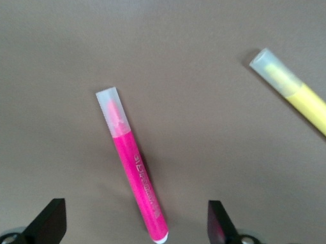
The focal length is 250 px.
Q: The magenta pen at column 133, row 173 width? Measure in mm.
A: ~15 millimetres
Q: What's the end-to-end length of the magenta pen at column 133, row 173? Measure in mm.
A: ~130 millimetres
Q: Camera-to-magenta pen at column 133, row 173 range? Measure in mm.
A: ~185 millimetres
